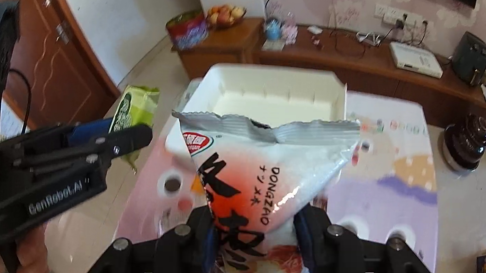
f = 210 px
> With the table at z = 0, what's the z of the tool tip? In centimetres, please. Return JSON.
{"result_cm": 24.2}
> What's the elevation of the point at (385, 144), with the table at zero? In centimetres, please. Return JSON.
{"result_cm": 0.0}
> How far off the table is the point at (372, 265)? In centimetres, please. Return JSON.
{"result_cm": 28.2}
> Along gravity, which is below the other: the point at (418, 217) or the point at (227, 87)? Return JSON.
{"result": "point at (418, 217)"}
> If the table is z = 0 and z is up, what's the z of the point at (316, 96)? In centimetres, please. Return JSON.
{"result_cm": 2.3}
